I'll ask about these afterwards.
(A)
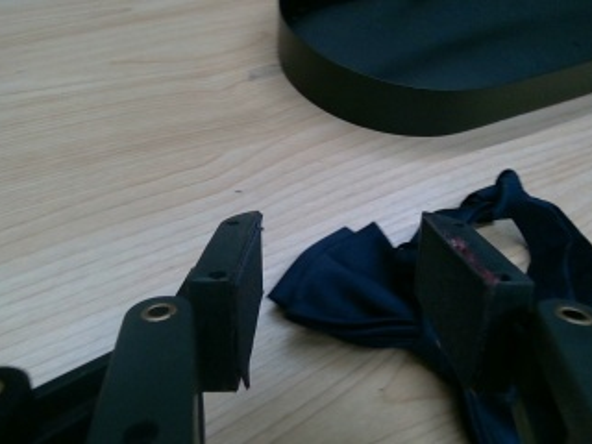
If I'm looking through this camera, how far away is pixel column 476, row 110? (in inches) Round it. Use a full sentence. Along the camera's viewing axis, pixel column 476, row 110 is 8 inches out.
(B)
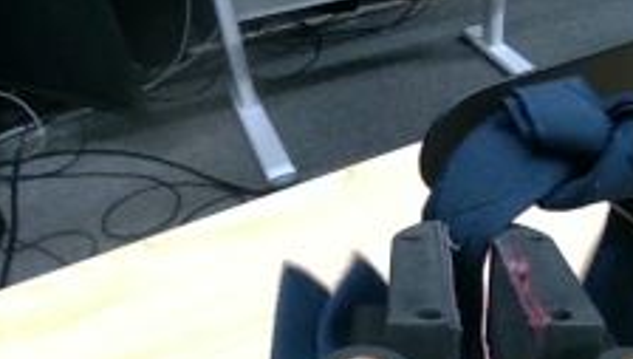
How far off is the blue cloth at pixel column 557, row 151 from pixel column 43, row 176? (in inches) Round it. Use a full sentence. The distance from pixel column 43, row 176 to the blue cloth at pixel column 557, row 151 is 65 inches.
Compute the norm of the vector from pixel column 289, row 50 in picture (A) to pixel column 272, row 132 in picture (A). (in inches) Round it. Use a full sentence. A straight line from pixel column 289, row 50 in picture (A) to pixel column 272, row 132 in picture (A) would be 2 inches long.
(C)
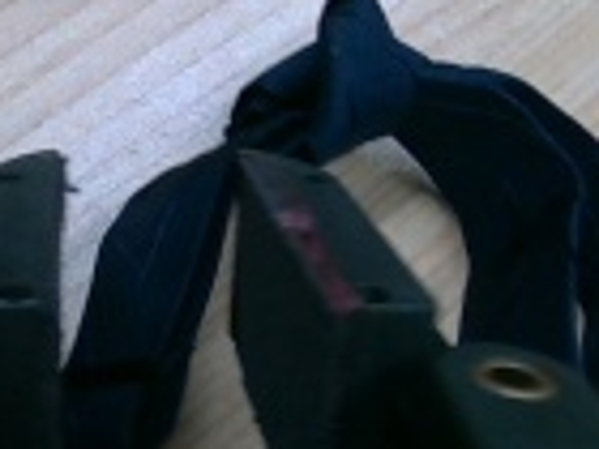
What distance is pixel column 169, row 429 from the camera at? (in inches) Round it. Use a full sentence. Measured from the camera, pixel column 169, row 429 is 4 inches away.
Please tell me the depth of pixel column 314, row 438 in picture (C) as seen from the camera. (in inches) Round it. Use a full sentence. Measured from the camera, pixel column 314, row 438 in picture (C) is 3 inches away.
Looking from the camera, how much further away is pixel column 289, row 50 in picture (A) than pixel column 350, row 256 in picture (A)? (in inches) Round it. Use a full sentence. Relative to pixel column 350, row 256 in picture (A), pixel column 289, row 50 in picture (A) is further back by 3 inches.
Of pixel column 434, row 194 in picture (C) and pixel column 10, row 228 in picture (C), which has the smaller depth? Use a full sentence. Of pixel column 434, row 194 in picture (C) and pixel column 10, row 228 in picture (C), the lower depth value goes to pixel column 10, row 228 in picture (C).
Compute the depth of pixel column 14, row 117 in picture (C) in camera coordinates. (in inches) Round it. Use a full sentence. Pixel column 14, row 117 in picture (C) sits 5 inches from the camera.
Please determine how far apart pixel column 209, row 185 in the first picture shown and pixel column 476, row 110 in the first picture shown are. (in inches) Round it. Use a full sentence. The direct distance between pixel column 209, row 185 in the first picture shown and pixel column 476, row 110 in the first picture shown works out to 6 inches.
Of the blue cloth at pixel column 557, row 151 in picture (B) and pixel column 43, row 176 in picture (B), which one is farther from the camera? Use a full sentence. Between the blue cloth at pixel column 557, row 151 in picture (B) and pixel column 43, row 176 in picture (B), the one that lies farther from the camera is pixel column 43, row 176 in picture (B).
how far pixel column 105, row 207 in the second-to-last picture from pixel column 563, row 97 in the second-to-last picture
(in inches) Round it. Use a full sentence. The straight-line distance between pixel column 105, row 207 in the second-to-last picture and pixel column 563, row 97 in the second-to-last picture is 58 inches.
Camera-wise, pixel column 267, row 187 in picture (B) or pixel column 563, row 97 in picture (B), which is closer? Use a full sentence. Of pixel column 267, row 187 in picture (B) and pixel column 563, row 97 in picture (B), the camera is closer to pixel column 563, row 97 in picture (B).
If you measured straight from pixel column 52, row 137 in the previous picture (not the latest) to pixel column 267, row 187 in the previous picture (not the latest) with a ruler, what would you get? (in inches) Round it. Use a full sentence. Taking depth into account, pixel column 52, row 137 in the previous picture (not the latest) and pixel column 267, row 187 in the previous picture (not the latest) are 26 inches apart.
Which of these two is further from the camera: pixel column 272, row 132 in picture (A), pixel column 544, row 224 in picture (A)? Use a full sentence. As for pixel column 272, row 132 in picture (A) and pixel column 544, row 224 in picture (A), the farther away is pixel column 272, row 132 in picture (A).
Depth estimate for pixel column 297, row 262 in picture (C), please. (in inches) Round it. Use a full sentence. Pixel column 297, row 262 in picture (C) appears at a camera distance of 3 inches.
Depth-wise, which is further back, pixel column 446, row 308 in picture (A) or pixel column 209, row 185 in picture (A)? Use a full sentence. Comparing pixel column 209, row 185 in picture (A) and pixel column 446, row 308 in picture (A), the more distant object is pixel column 209, row 185 in picture (A).
